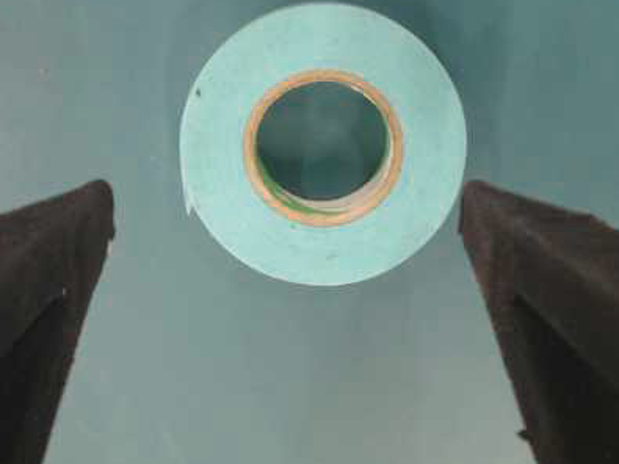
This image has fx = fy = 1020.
[request] How broad is the tape at pixel [348, 239]?
[reply] 5.3 centimetres
